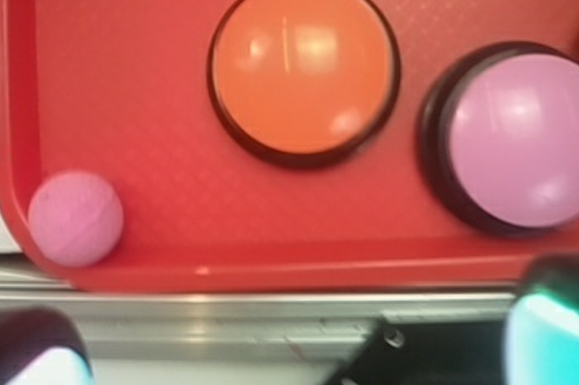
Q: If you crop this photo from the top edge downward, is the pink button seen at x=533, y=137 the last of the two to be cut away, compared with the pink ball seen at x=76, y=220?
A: no
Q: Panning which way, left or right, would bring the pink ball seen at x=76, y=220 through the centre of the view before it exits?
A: left
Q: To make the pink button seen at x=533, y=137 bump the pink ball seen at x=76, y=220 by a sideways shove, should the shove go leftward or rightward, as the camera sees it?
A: leftward
